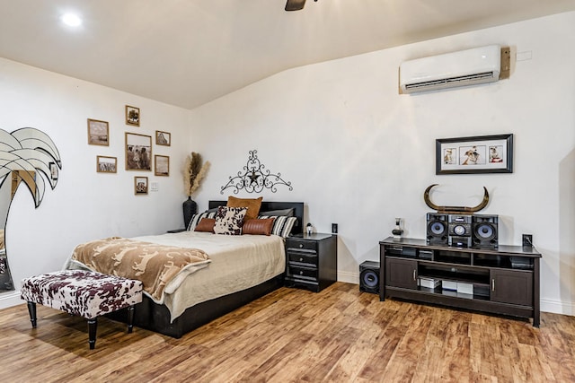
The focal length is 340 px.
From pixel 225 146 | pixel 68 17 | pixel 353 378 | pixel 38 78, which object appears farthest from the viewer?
pixel 225 146

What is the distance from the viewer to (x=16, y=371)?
2225 millimetres

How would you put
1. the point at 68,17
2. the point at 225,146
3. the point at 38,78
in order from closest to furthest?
the point at 68,17
the point at 38,78
the point at 225,146

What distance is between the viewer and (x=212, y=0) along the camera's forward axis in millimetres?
3055

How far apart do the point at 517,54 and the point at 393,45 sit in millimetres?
1245

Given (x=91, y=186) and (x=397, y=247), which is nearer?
(x=397, y=247)

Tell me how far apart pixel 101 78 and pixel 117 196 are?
4.96ft

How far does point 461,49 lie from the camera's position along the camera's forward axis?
3641 mm

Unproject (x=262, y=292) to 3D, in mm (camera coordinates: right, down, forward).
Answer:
(-279, 1148, 3820)

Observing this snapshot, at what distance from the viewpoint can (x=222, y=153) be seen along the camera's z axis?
17.7ft

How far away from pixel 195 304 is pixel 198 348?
40cm

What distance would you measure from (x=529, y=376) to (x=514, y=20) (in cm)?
321

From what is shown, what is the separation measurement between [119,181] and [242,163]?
5.67ft

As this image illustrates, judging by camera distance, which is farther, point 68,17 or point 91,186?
point 91,186

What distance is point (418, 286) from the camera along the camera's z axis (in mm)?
3496

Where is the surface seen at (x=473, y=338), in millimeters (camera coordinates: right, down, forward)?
(1489, 1183, 2711)

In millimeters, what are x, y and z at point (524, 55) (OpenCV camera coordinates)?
(2378, -1372, 3393)

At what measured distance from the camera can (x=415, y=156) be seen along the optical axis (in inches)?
154

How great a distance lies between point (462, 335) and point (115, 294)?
2.80m

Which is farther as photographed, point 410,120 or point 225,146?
point 225,146

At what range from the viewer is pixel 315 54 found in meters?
4.27

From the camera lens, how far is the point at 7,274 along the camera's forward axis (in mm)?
3502

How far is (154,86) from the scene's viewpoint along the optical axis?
15.1 ft
